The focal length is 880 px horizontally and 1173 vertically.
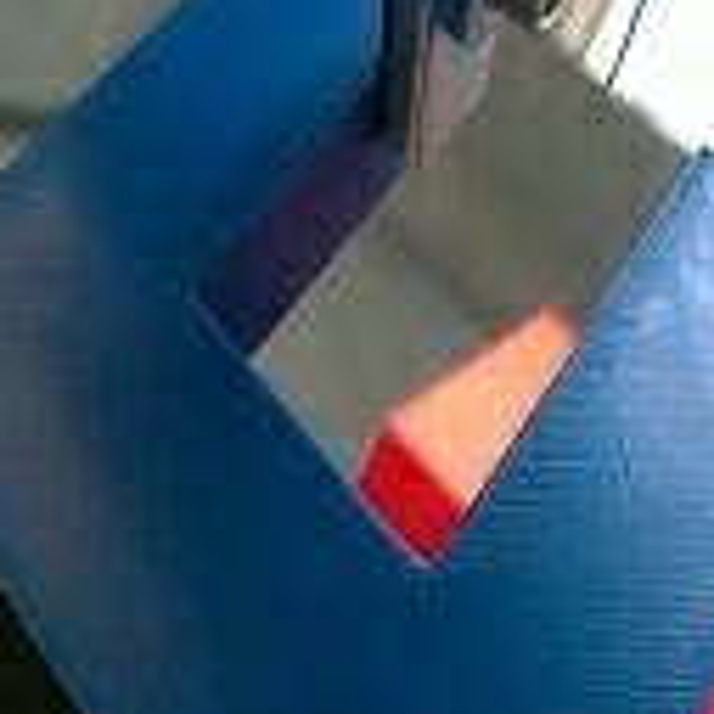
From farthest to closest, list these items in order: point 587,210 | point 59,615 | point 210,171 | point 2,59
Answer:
point 587,210
point 2,59
point 210,171
point 59,615

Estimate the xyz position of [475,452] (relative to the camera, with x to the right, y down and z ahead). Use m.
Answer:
(0.041, 0.024, 0.313)

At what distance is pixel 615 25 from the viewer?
26.30 inches

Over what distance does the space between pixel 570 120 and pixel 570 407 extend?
48.0 centimetres

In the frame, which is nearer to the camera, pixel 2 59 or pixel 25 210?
pixel 25 210

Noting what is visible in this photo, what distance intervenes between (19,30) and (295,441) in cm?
35.6

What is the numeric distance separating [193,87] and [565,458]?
2.57 inches

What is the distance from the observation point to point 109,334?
0.369ft

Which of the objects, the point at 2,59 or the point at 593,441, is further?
the point at 2,59

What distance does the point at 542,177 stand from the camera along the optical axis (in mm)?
573

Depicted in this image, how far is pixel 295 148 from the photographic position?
12.5 cm

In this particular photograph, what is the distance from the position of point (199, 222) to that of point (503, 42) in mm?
495

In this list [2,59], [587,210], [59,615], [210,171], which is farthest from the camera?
[587,210]

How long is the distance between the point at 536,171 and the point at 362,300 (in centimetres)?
14.5

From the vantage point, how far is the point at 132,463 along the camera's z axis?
0.350ft

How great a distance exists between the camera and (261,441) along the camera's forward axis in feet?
0.359

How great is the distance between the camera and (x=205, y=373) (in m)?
0.112

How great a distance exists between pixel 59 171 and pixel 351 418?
0.956ft

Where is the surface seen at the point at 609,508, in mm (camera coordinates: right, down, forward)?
(30, 13, 110)

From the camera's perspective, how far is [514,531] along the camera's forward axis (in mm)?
108

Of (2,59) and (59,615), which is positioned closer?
(59,615)

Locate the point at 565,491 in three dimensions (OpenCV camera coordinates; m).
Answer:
(0.025, 0.012, 0.110)

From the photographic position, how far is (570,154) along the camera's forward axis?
56.6cm
